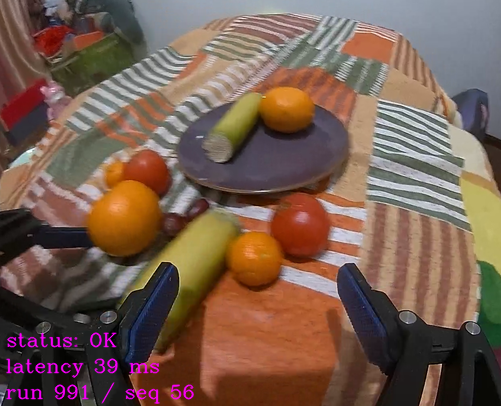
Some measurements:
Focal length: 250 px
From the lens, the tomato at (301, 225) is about 0.164 meters away.
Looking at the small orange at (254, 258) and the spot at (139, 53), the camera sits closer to the small orange at (254, 258).
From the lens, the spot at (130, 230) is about 0.167 meters away.
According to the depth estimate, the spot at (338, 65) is 0.388 meters from the camera.
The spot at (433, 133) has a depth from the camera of 0.283 meters.
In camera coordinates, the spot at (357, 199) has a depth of 0.218 meters.
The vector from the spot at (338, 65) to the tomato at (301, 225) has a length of 0.374 meters.
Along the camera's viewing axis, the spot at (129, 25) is 1.121 meters out.
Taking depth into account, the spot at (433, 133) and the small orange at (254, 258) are 0.326 meters apart.
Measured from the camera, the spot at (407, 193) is 0.224 meters away.
